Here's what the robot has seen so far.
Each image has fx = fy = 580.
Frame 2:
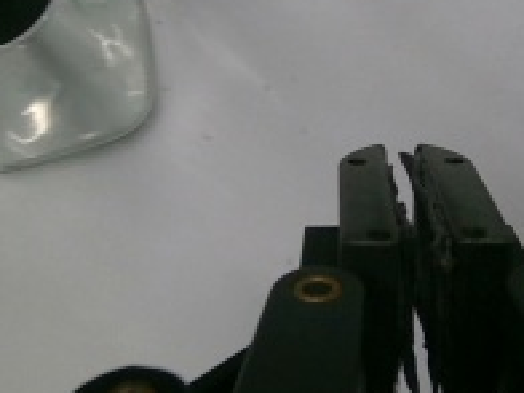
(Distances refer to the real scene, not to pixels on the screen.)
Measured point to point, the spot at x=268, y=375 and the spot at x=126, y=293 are 5.9 inches apart.
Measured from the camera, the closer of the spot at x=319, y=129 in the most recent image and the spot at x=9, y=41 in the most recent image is the spot at x=9, y=41 in the most recent image.
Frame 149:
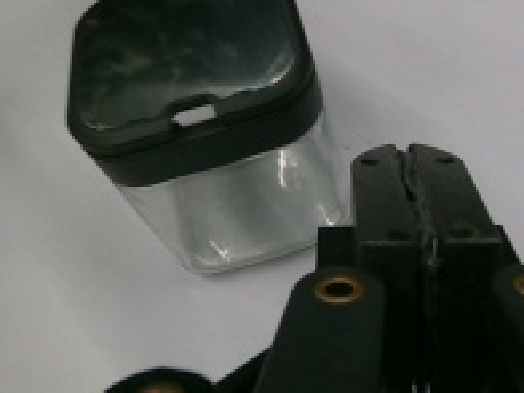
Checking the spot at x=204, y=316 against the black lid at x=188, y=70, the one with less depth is the black lid at x=188, y=70.
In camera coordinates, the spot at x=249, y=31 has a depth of 6.9 inches.
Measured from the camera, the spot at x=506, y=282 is 2.7 inches away.
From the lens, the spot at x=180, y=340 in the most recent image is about 8.8 inches away.
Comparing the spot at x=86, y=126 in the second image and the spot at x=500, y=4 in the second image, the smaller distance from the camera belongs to the spot at x=86, y=126 in the second image.
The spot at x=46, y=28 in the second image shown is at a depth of 13.8 inches.
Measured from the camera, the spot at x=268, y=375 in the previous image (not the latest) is 2.2 inches away.
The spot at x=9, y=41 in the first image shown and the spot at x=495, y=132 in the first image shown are 5.6 inches apart.
